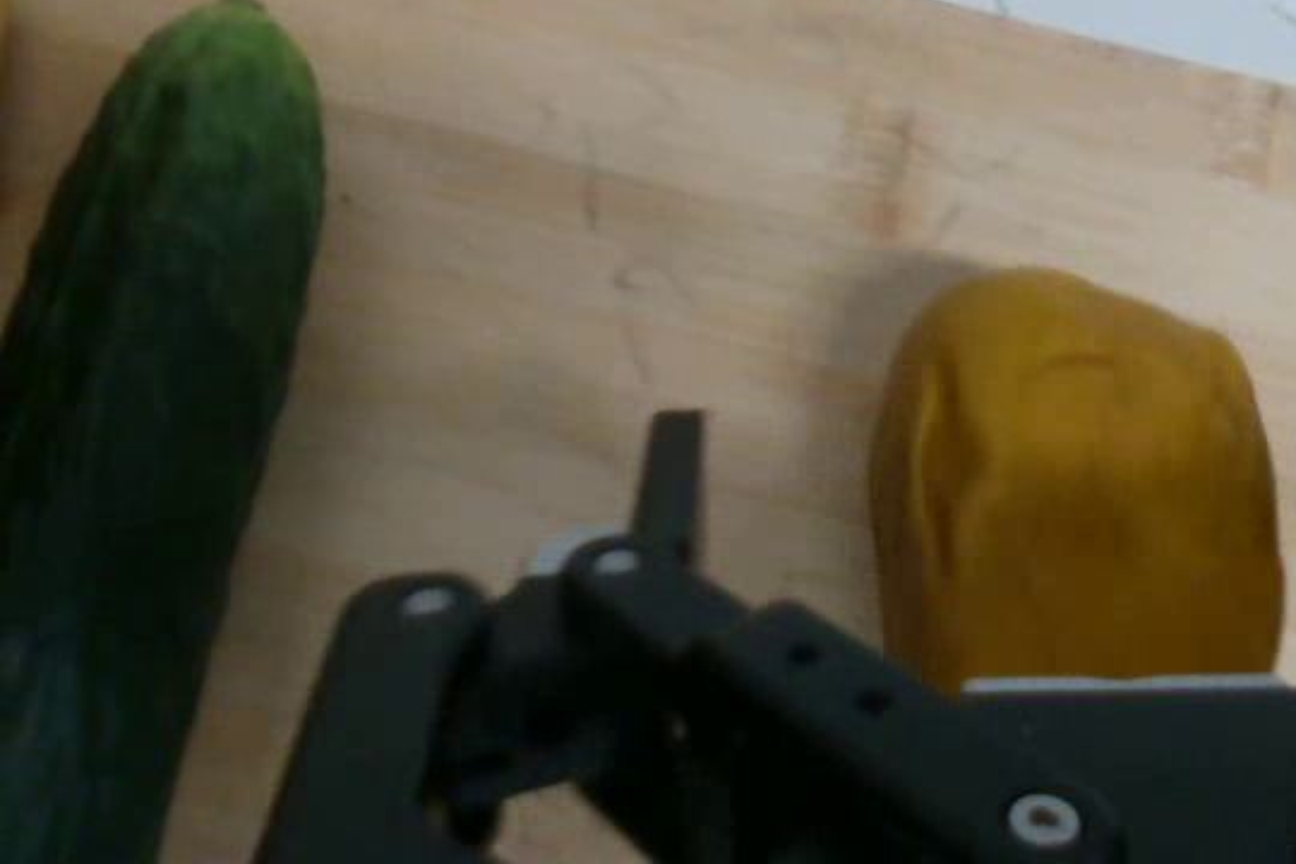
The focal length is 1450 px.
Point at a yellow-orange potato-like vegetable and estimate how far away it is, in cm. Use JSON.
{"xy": [1074, 478], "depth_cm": 20.8}
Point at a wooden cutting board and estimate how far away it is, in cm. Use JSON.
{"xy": [649, 169], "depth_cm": 24.7}
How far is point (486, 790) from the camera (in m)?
0.133
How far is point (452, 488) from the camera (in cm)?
23.4
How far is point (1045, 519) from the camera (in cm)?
20.7
